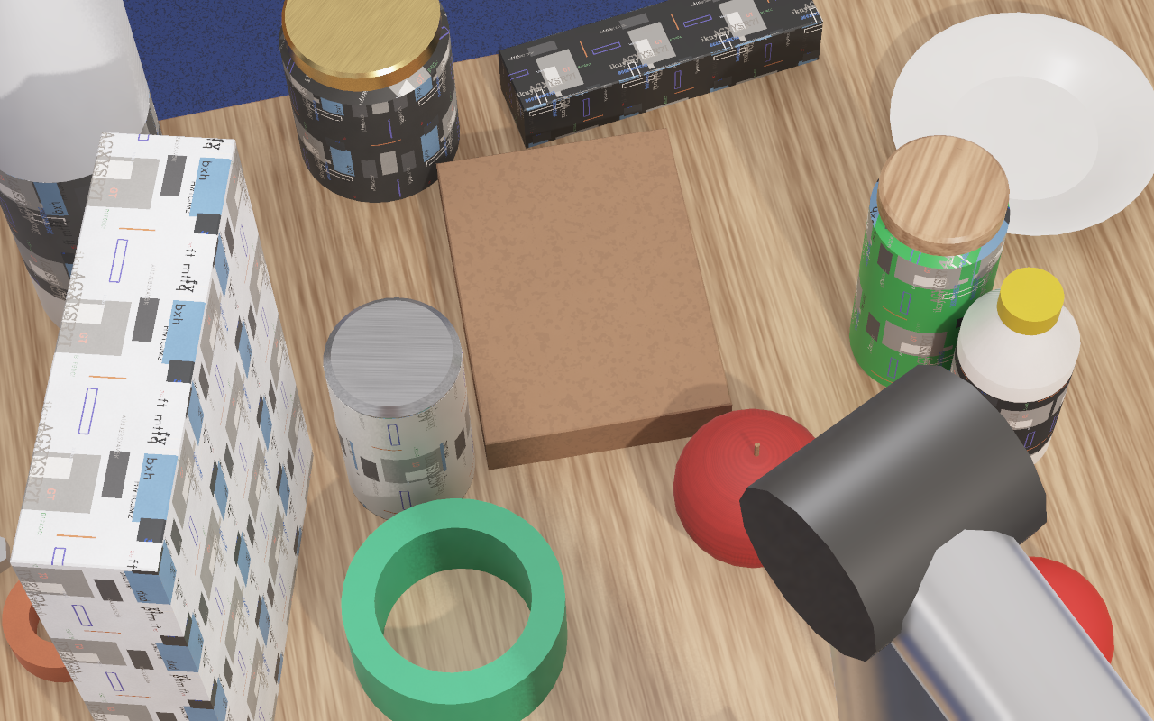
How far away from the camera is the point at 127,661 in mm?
988

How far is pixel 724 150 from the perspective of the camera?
1342 millimetres

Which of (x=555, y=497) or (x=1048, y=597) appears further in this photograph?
(x=555, y=497)

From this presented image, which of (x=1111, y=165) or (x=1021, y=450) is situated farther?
(x=1111, y=165)

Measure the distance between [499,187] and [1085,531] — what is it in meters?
0.357

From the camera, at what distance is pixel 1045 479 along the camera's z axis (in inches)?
48.73

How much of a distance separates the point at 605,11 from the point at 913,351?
1.286 m

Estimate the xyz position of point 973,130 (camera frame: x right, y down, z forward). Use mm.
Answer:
(221, -128, 1341)

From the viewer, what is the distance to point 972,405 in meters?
0.636

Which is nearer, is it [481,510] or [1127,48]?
[481,510]

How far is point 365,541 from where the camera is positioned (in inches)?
46.24

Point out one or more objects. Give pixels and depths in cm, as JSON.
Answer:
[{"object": "plate", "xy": [1036, 114], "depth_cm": 134.5}]

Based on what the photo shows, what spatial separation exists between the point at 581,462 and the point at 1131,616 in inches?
11.33

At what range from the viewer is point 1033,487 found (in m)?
0.637

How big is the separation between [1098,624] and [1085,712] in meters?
0.529

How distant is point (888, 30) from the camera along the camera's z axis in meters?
1.381

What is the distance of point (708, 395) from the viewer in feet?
4.040

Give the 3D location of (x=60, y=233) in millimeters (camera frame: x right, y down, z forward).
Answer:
(-256, -63, 1193)
